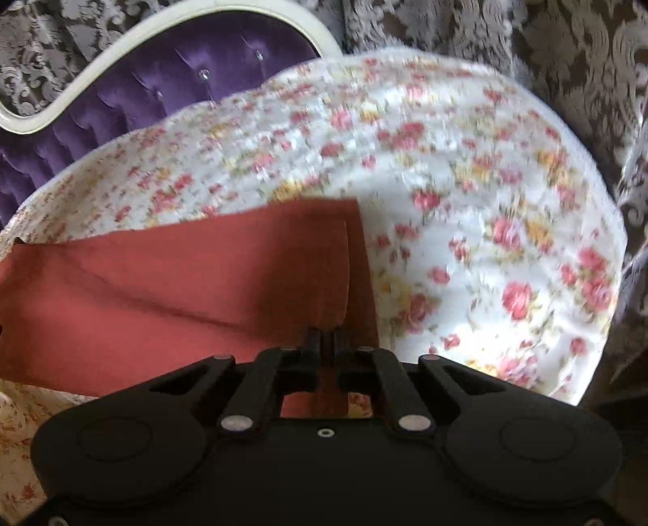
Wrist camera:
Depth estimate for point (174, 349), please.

16.6 cm

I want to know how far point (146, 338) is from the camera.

17.2 cm

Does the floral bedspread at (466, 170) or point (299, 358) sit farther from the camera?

the floral bedspread at (466, 170)

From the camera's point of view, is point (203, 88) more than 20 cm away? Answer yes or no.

yes

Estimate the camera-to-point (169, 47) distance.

35.7 cm

